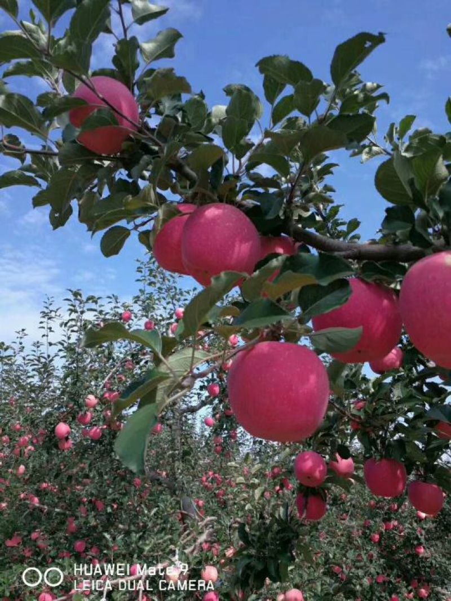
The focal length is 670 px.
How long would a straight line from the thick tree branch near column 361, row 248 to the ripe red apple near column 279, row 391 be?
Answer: They're about 0.183 meters apart.
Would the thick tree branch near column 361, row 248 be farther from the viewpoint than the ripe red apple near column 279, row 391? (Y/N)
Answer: Y
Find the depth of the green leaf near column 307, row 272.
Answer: 0.567 meters.
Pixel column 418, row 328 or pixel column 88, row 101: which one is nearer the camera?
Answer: It looks like pixel column 418, row 328 is nearer.
